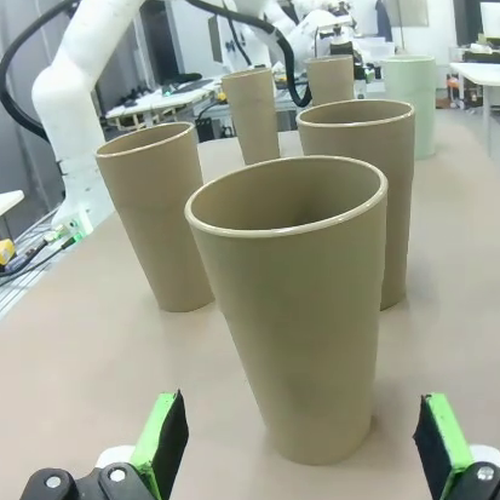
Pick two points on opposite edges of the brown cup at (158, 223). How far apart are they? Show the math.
Real span ≈ 17.2 cm
Edges: (143, 130), (173, 311)
Apparent span = √((173 − 143)² + (311 − 130)²) = 183 px
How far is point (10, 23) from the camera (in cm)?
317.6
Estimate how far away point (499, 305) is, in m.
0.327
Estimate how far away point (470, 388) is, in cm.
26.4
